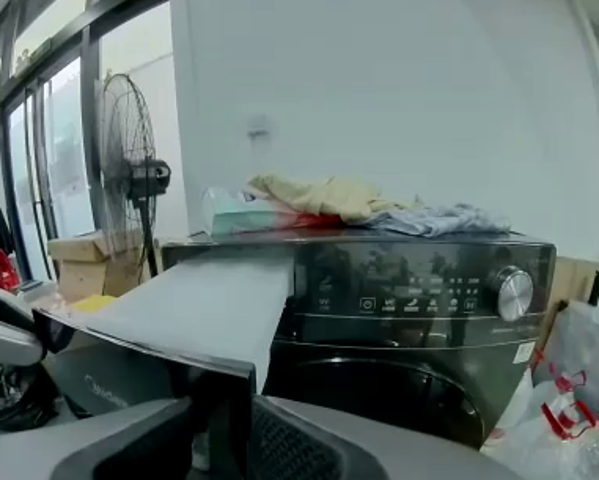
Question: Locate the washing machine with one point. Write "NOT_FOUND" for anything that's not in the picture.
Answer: <431, 309>

